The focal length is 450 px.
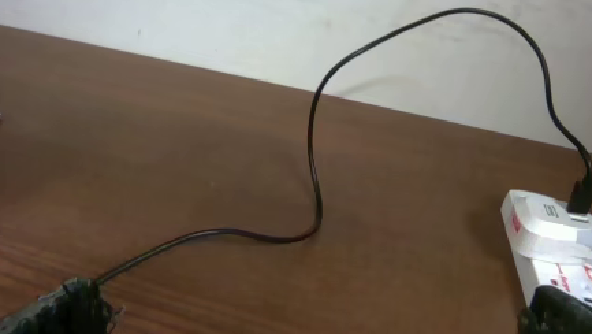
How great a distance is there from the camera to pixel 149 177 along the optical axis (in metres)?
0.41

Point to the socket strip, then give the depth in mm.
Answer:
[584,285], 323 mm

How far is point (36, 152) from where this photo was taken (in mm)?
421

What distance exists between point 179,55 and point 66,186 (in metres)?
0.32

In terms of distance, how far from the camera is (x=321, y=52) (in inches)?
23.83

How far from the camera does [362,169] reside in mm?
478

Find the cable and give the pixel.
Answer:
[311, 149]

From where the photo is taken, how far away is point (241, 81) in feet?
2.08

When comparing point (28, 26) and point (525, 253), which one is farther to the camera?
point (28, 26)

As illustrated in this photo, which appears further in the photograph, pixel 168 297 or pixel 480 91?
pixel 480 91

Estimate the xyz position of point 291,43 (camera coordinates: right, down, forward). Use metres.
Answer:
(-0.005, -0.172, 0.607)

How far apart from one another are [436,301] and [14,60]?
583mm

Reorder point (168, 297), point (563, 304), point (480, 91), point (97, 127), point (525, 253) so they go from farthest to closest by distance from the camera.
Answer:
point (480, 91) → point (97, 127) → point (525, 253) → point (168, 297) → point (563, 304)

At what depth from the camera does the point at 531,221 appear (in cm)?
34.0

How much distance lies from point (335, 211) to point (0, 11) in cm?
61.1

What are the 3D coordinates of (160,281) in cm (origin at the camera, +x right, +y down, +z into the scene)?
(-9.2, 7.8, 31.4)

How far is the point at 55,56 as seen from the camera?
61.3cm

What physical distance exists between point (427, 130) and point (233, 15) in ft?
1.01

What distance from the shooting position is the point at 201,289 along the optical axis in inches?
12.32
